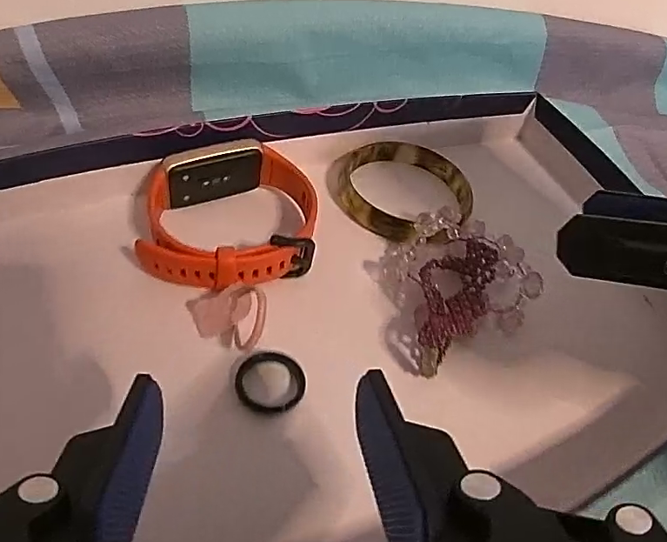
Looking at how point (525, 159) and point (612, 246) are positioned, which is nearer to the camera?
point (612, 246)

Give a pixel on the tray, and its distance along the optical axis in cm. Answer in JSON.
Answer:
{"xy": [583, 386], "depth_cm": 18.7}

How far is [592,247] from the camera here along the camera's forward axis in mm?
147

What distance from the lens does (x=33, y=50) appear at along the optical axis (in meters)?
0.227

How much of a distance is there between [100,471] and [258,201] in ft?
0.507

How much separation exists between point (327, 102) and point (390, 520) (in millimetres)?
266

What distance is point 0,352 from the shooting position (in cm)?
15.3

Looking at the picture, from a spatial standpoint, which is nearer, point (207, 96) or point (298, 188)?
point (298, 188)

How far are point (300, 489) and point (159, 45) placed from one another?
22.7 cm

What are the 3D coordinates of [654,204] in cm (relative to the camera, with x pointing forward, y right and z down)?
(16.3, 11.4, -2.2)

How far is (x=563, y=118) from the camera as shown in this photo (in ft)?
0.865

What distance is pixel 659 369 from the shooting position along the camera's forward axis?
0.198 metres

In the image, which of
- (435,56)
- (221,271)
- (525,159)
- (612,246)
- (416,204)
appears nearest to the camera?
(612,246)

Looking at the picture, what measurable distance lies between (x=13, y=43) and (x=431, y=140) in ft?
0.736

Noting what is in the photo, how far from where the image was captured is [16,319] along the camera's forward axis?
16.3 centimetres

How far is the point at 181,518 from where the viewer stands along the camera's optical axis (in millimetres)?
134

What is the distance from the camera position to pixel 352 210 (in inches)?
8.78

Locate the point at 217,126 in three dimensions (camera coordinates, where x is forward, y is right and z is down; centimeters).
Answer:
(21.1, -4.7, -6.0)
